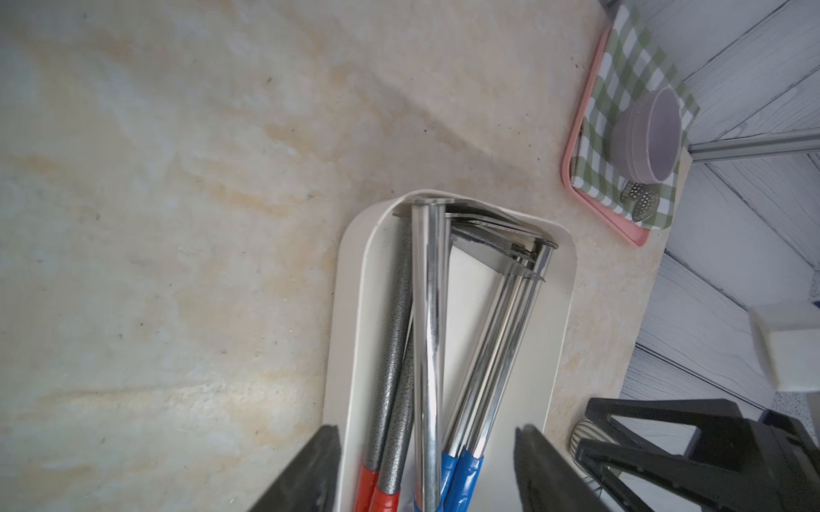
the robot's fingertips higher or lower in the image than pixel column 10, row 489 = higher
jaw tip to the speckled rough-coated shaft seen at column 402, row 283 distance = 6 in
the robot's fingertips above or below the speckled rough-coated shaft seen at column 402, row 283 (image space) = below
